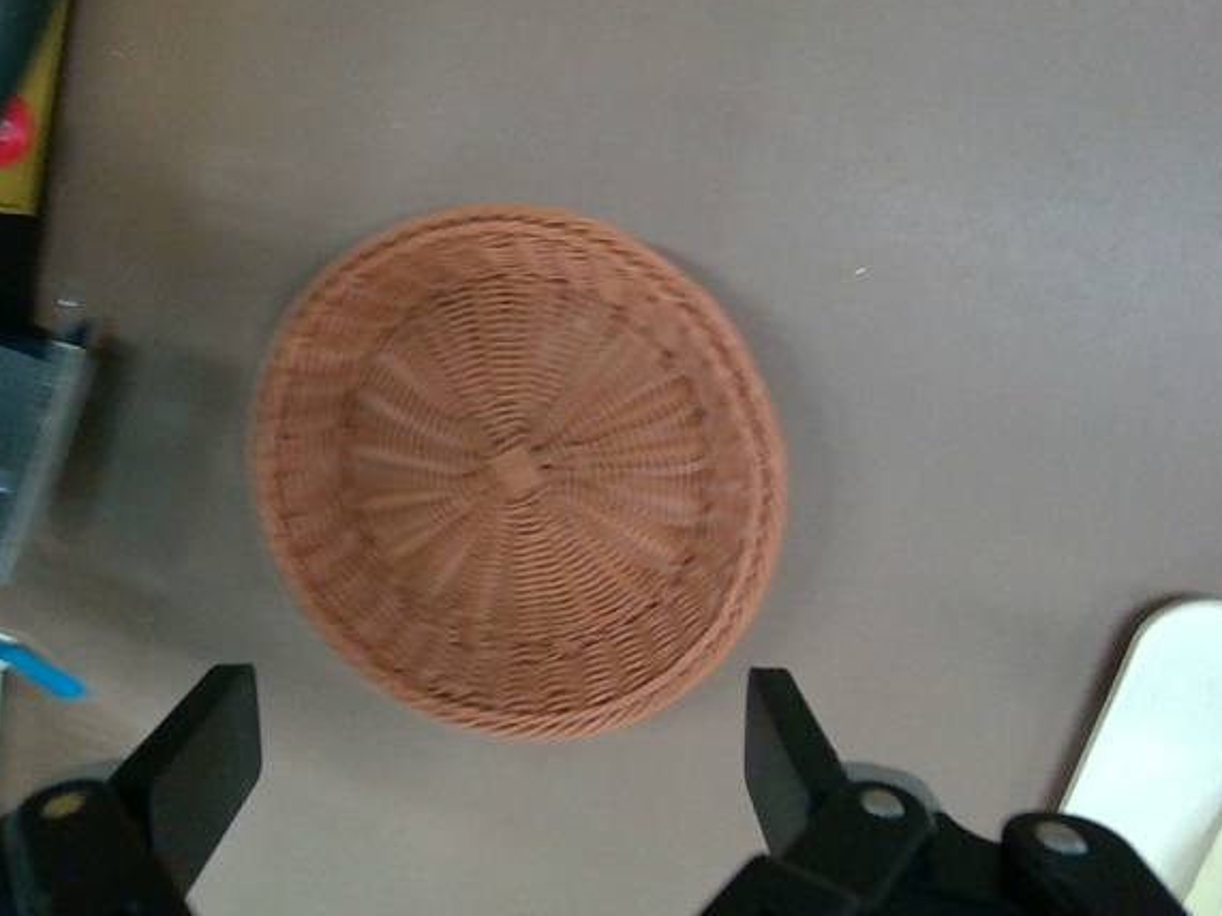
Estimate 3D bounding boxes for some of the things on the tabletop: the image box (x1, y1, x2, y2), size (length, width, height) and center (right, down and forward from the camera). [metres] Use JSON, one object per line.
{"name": "brown wicker basket", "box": [253, 205, 785, 738], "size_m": [0.284, 0.281, 0.057], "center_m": [-0.057, 0.009, 0.463]}

